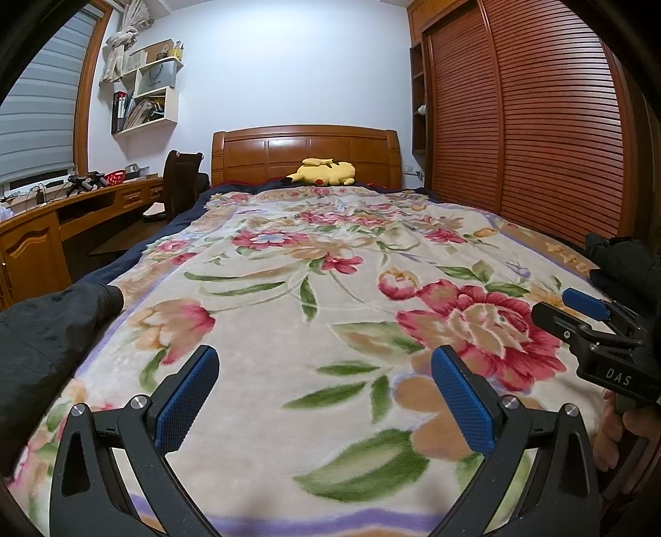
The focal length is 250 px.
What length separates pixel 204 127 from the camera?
60.76 inches

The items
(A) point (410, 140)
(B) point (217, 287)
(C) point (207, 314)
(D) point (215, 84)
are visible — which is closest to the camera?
(C) point (207, 314)

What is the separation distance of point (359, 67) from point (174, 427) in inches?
90.17

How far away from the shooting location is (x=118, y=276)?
17.83 inches

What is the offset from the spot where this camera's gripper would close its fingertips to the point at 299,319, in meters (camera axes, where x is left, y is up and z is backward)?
(0.032, -0.020, -0.204)

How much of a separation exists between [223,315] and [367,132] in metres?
1.867

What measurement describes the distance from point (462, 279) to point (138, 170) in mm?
2237

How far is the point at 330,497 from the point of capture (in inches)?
4.87

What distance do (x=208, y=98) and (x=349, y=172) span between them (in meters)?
1.264

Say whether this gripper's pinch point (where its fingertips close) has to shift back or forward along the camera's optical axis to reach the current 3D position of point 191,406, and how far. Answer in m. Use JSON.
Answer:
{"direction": "back", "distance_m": 0.053}

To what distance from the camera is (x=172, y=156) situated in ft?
3.091

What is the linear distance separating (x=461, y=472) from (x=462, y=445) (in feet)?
0.089

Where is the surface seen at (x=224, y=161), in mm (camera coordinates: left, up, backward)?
(718, 847, -1611)

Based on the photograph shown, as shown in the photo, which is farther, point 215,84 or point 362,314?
point 215,84

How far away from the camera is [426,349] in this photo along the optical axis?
0.273 m

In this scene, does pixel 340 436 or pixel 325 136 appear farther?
pixel 325 136

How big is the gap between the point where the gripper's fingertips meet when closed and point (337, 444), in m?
0.100

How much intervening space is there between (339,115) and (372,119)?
26.5cm

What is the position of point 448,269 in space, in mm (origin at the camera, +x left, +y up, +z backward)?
(-258, 18, -485)

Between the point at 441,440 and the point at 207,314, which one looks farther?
the point at 207,314

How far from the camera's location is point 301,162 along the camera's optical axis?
1.686m

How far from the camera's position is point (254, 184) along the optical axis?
167.1cm

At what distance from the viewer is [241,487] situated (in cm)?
12.5

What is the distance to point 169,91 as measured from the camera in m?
1.214

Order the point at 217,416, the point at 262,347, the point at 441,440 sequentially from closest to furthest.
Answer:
the point at 441,440, the point at 217,416, the point at 262,347

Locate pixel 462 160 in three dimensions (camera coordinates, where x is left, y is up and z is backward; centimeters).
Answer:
(-79.3, 67.8, -120.0)

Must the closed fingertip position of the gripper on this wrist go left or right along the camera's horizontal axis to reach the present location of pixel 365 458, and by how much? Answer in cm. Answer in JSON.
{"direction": "right", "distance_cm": 3.1}
